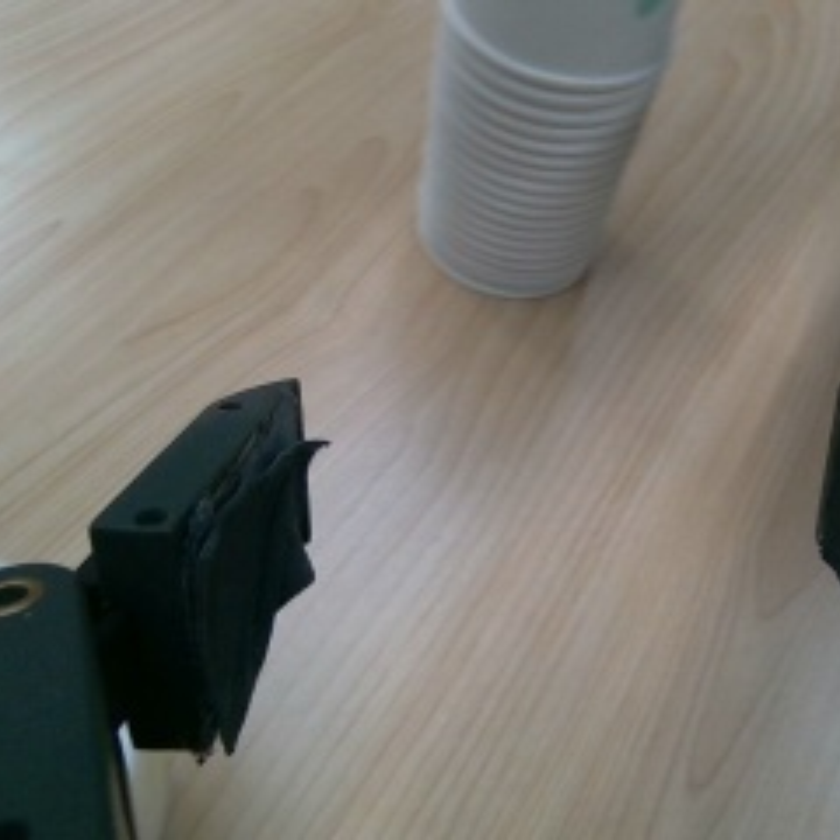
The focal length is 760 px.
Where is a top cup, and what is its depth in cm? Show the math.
Location: (596, 43)
Edge pixels: (481, 42), (670, 42)
Span in the image = 670 − 481 = 189 px
Physical span ≈ 5.4 cm
Distance = focal length × physical span ÷ span in the image = 760 × 5.4 ÷ 189 = 21.7 cm
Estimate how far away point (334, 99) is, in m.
0.33
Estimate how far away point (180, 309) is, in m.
0.27
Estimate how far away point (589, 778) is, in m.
0.21
